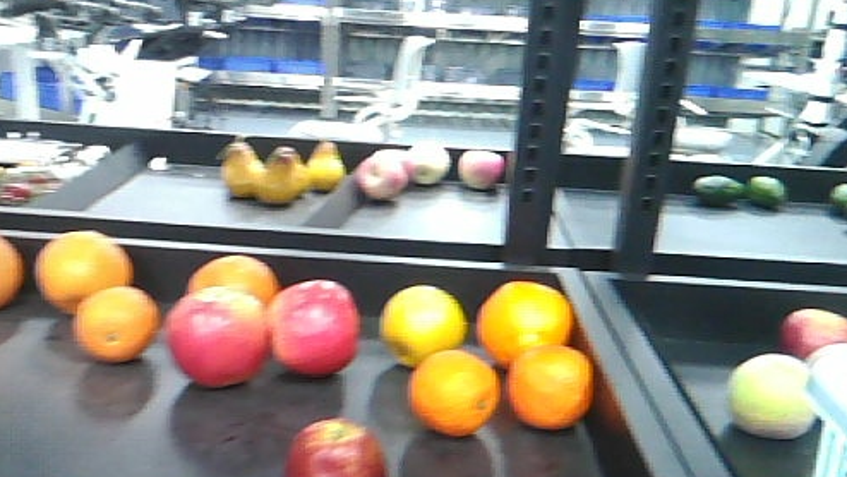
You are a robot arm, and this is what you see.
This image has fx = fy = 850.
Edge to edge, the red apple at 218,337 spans 3.6 in.
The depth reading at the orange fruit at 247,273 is 34.7 in.
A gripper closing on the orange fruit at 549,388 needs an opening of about 2.8 in.
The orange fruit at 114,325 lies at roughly 32.0 in from the camera.
